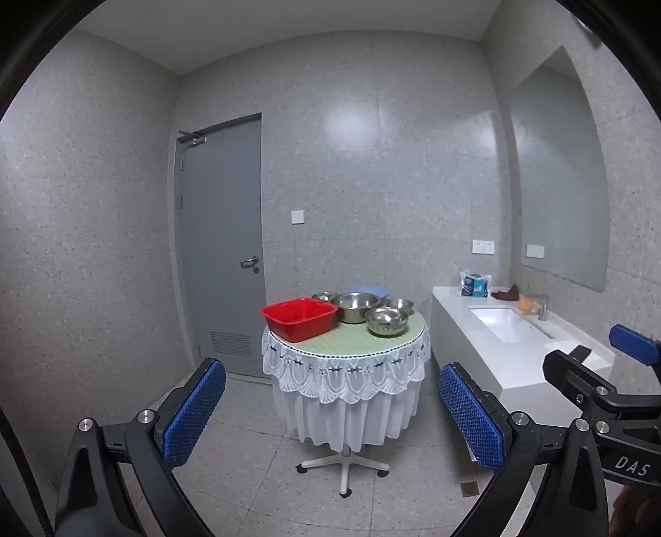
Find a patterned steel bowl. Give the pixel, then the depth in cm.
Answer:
[386,321], 82.2 cm

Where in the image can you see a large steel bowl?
[354,306]

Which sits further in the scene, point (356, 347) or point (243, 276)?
point (243, 276)

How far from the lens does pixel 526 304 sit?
1113mm

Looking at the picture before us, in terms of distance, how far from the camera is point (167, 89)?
1444 mm

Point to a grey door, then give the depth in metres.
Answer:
(220,248), 1.879 metres

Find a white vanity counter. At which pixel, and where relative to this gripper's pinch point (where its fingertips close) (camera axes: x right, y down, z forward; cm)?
[495, 350], offset (58.1, 22.0, 63.0)

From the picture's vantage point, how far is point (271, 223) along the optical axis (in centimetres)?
171.7

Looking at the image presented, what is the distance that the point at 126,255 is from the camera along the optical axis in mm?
1434

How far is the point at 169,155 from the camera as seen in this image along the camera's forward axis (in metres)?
1.73

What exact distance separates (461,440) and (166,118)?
3289mm

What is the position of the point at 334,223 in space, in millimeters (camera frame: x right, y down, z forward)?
(11, -361, 1639)

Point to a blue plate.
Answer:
(372,290)

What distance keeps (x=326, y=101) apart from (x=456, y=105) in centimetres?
89.4

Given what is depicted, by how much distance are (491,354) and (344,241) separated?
3.748ft

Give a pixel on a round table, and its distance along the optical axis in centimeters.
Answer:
[331,344], 78.9 centimeters

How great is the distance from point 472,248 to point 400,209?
551mm

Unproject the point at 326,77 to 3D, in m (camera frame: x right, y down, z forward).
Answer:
(-0.044, -1.432, 1.402)

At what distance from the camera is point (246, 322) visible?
78.29 inches

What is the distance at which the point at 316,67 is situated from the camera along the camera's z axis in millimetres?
1391

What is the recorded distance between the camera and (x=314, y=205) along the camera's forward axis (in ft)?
5.36

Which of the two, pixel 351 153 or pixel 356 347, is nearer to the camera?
pixel 356 347

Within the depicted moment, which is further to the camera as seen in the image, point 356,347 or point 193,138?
point 193,138
